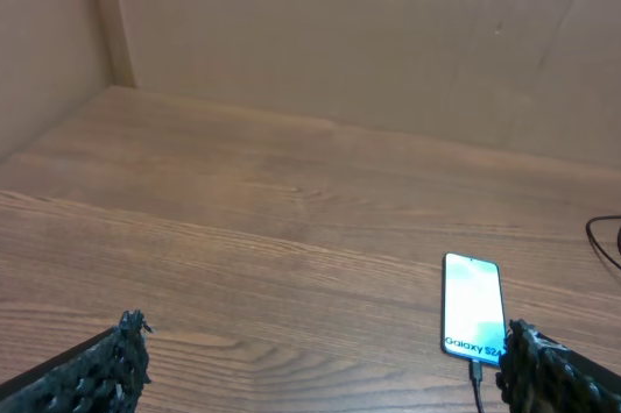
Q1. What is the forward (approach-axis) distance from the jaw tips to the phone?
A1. roughly 27.1 cm

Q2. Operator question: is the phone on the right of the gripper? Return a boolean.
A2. true

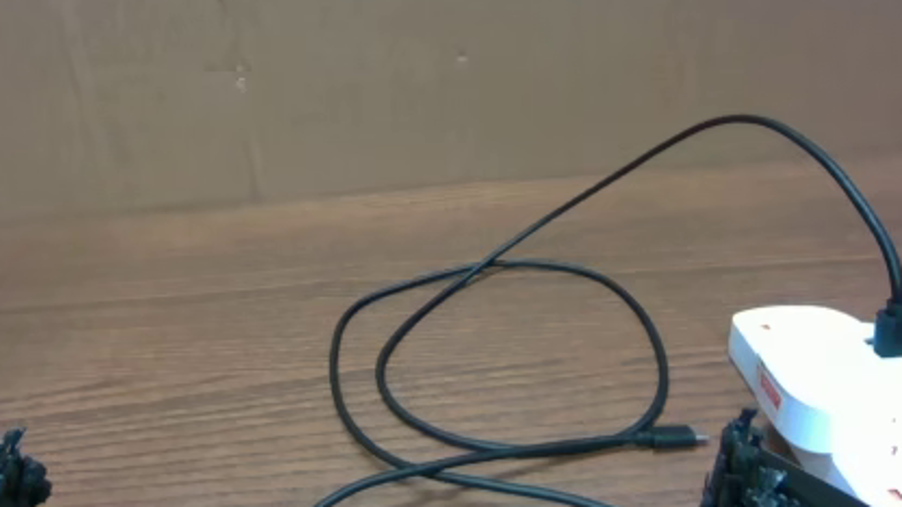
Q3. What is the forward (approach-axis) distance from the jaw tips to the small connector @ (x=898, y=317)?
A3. roughly 16.2 cm

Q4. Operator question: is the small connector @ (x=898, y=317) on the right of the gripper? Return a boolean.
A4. true

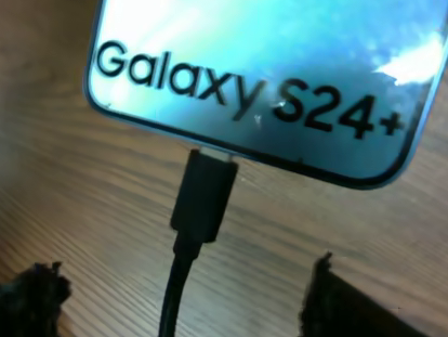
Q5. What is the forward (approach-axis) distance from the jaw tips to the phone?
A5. roughly 0.8 cm

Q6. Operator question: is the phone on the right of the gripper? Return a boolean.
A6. true

